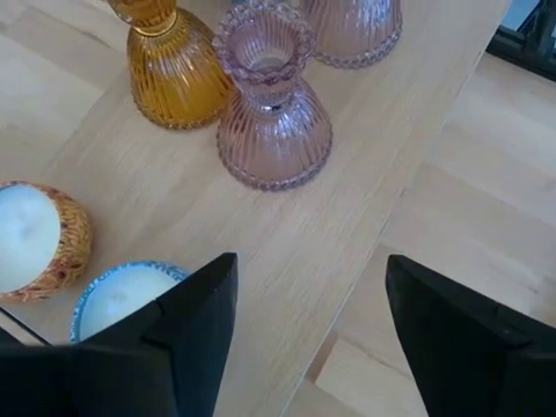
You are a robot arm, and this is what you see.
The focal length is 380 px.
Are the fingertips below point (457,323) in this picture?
No.
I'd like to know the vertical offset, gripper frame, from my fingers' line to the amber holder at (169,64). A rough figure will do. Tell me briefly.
56 millimetres up in the wrist view.
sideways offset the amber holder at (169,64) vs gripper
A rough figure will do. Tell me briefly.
Approximately 71 millimetres left.
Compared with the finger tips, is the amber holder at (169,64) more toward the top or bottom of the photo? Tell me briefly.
The amber holder at (169,64) is closer to the top edge than the finger tips.
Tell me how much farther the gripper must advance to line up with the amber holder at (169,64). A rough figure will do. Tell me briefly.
Around 120 millimetres forward.
